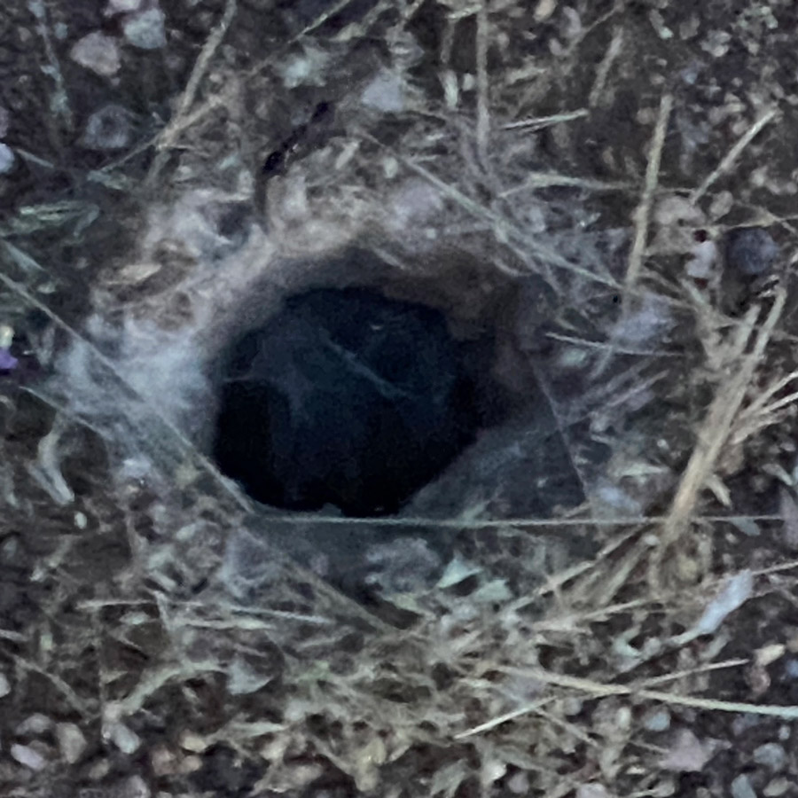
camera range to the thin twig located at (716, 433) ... 6.8 inches.
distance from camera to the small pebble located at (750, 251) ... 6.9 inches.
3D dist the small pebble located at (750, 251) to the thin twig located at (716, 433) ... 0.7 inches.
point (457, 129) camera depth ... 6.8 inches.
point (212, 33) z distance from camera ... 6.8 inches.
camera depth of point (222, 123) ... 6.7 inches.
